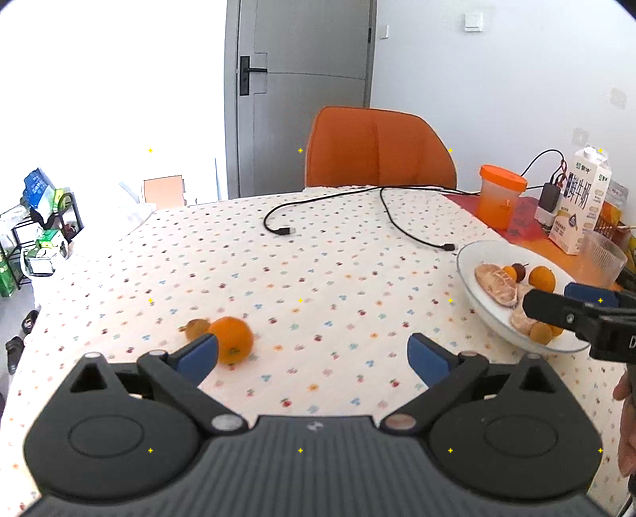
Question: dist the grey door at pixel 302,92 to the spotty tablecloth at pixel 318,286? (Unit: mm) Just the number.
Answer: 1569

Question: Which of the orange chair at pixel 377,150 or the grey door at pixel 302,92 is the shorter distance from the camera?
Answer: orange chair

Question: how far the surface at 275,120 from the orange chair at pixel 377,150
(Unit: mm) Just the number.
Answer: 989

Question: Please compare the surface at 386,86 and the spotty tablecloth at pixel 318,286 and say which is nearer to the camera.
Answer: spotty tablecloth at pixel 318,286

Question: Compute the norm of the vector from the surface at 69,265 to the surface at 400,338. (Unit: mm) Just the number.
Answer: 455

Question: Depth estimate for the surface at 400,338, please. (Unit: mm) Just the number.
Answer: 270

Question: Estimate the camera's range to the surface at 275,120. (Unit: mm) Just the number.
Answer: 1554

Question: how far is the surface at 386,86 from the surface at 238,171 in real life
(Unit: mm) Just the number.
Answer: 1008

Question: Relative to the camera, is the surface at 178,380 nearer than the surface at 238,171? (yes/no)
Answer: Yes.

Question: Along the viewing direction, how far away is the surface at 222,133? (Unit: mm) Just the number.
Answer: 1512

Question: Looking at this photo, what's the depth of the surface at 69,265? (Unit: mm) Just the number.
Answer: 327

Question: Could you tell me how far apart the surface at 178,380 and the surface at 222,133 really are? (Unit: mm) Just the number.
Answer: 1709

